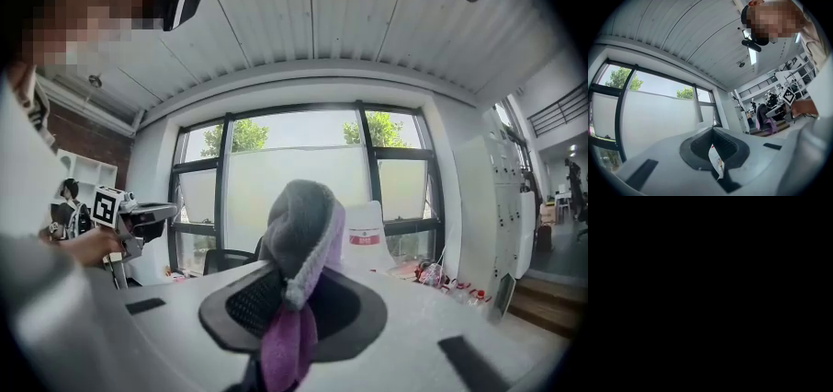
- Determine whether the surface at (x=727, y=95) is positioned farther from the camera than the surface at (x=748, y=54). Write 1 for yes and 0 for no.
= 1
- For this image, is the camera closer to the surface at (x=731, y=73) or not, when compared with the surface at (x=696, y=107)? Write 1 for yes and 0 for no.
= 0
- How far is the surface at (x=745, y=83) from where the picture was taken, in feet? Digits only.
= 9.0
